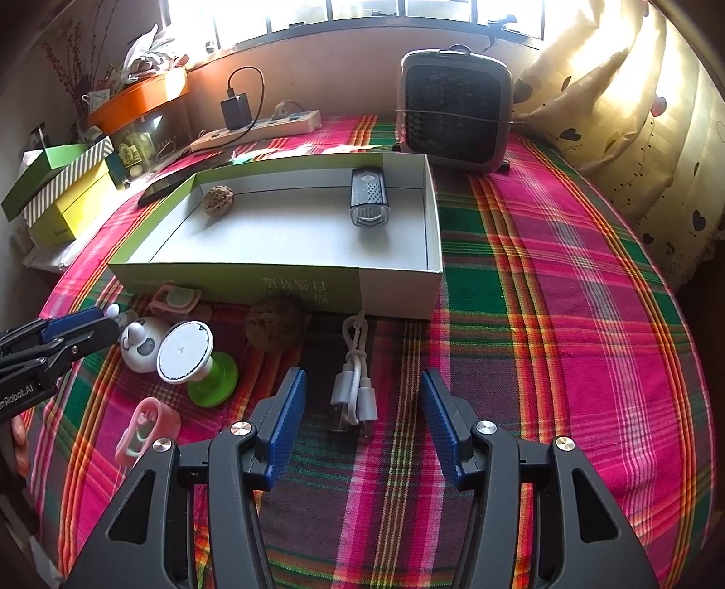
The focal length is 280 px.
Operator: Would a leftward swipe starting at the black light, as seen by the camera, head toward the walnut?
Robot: yes
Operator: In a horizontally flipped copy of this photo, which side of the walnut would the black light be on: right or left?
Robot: left
